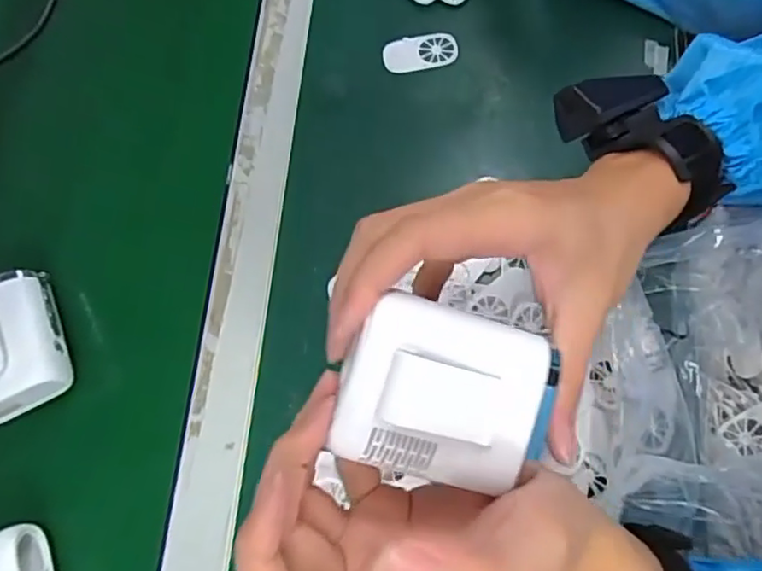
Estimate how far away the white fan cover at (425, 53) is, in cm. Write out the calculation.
Endpoints: (382, 59), (458, 47)
True span ≈ 6.1 cm
Span in the image = sqrt((458 - 382)^2 + (59 - 47)^2) = 77 px
Focal length ≈ 620 px
Distance = focal length * true span / span in the image = 620 * 6.1 / 77 = 49.1 cm
